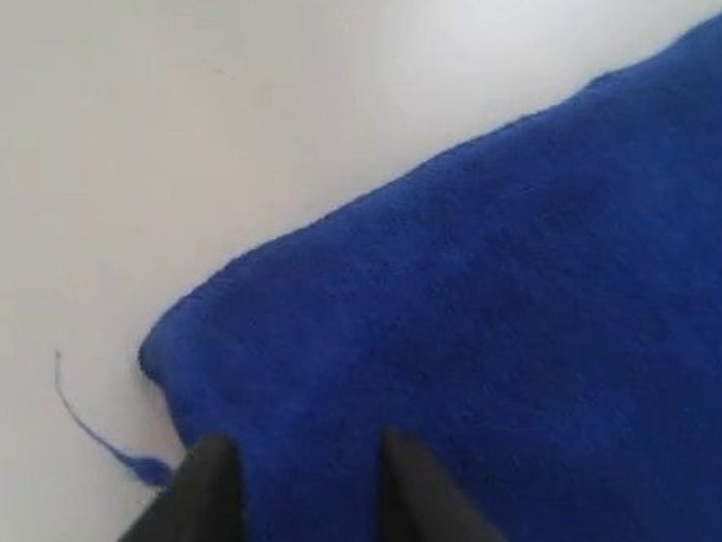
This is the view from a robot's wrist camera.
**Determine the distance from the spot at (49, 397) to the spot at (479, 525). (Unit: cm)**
Somewhere around 12.6 centimeters.

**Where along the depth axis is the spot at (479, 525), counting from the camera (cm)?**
It's about 9.0 centimeters away.

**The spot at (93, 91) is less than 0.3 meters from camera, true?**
Yes.

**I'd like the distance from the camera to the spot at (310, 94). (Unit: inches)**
Approximately 8.7 inches.

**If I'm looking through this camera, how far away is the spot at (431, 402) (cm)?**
Depth: 16.5 centimeters.

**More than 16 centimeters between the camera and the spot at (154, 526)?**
No.

